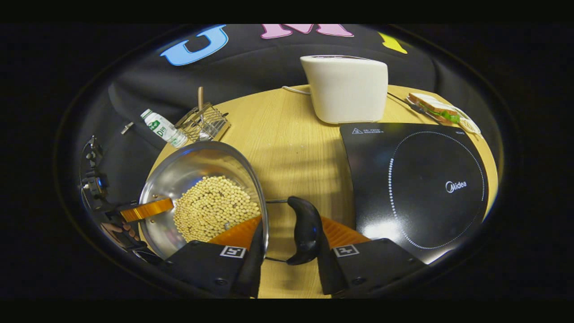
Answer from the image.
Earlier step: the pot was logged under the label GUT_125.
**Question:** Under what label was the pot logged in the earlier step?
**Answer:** GUT_125

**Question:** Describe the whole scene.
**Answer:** A wooden table holds a metal pot full of small, round, pale yellow beads or beans, a black cooktop and a white appliance that looks like a toaster. A wire basket and a white and green bottle are at the left, and a sandwich-like item is at the right. Behind the table is dark fabric with large colorful letters, and black and orange gripper fingers reach in from the bottom.

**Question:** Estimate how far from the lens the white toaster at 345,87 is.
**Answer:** Roughly 14.5 cm from the viewpoint.

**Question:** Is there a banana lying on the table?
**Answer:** No, there is no banana on the table.

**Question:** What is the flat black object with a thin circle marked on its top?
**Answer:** It is a Midea electric cooktop.

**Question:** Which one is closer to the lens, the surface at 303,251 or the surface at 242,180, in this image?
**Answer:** The surface at 303,251.

